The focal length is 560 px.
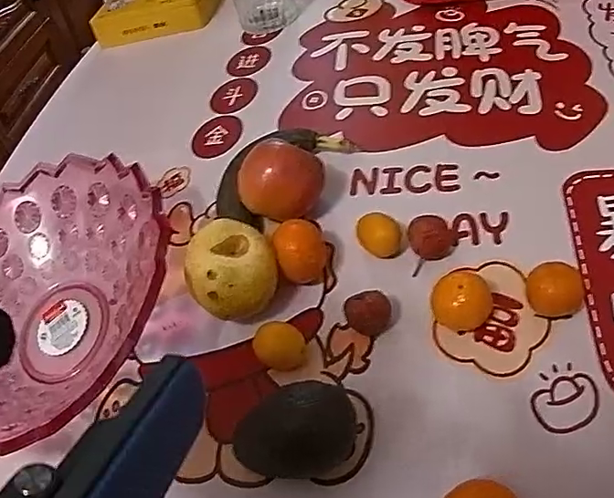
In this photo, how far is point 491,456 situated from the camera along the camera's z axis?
12.14 inches

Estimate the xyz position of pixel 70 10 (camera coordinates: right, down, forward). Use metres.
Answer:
(-0.857, -0.780, 1.688)

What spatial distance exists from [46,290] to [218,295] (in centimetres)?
21.3

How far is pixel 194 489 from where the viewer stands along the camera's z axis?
343 millimetres

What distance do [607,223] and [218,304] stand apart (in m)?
0.29

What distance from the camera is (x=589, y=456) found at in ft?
0.95

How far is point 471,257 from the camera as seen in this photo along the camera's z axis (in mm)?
400

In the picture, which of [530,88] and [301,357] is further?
[530,88]

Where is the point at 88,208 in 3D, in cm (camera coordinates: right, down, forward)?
(-20.0, -3.2, 48.0)

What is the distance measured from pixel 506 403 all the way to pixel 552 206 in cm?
17.1

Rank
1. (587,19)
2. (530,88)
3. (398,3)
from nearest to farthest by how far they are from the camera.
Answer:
1. (530,88)
2. (587,19)
3. (398,3)

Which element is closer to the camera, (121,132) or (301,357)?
(301,357)

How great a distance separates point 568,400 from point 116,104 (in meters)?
0.59

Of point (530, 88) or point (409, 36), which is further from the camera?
point (409, 36)

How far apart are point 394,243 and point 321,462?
17.0 cm

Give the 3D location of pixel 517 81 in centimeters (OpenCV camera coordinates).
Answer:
(20.7, -16.8, 51.2)

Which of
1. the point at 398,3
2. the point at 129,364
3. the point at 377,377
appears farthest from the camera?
the point at 398,3

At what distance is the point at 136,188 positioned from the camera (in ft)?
1.44

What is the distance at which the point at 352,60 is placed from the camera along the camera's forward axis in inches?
23.44

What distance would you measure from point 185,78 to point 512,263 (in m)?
0.45

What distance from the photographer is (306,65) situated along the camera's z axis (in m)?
0.61

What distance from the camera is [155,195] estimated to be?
41.9 cm

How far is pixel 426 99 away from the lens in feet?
1.72
